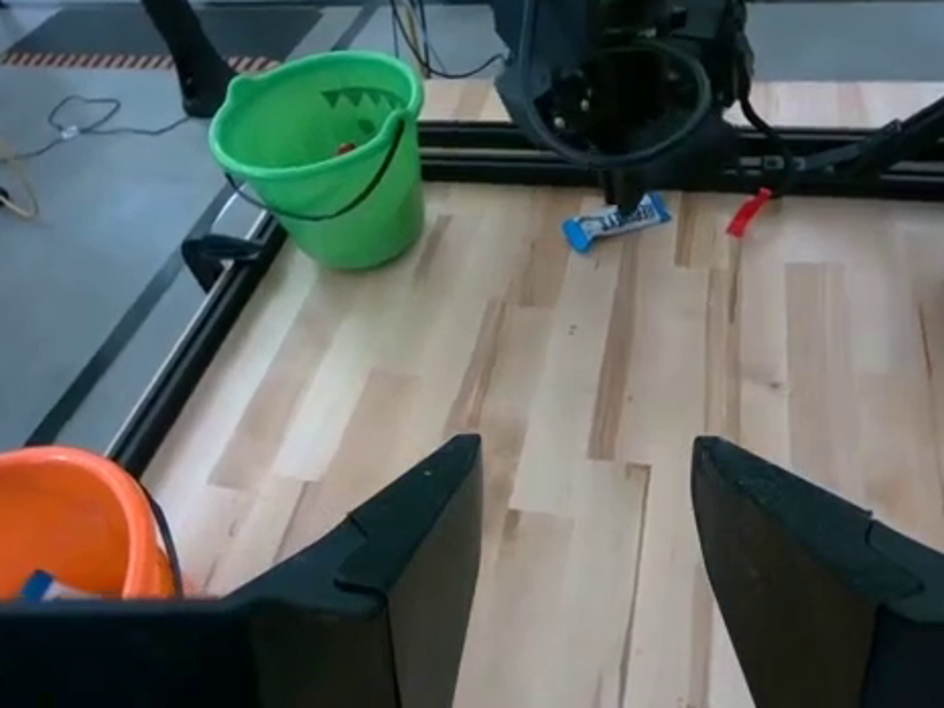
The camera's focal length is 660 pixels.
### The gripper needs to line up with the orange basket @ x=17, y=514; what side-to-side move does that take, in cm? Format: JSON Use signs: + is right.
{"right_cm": -28.5}

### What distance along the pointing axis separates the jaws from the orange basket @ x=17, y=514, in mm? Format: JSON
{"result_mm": 199}

